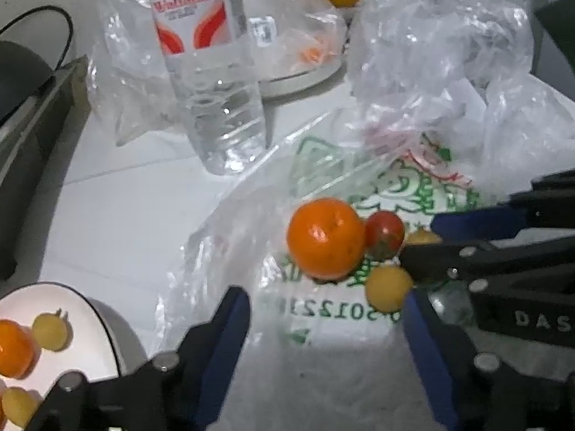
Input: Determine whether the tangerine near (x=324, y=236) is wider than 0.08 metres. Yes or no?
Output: No.
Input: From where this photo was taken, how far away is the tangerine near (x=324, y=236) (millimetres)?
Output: ~176 millimetres.
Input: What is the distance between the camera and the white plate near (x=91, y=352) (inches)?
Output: ~6.1 inches.
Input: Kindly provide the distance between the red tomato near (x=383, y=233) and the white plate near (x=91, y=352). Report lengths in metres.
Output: ~0.189 metres.
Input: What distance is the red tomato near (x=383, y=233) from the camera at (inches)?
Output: ~7.6 inches.
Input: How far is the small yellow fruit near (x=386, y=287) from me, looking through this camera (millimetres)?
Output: ~173 millimetres.
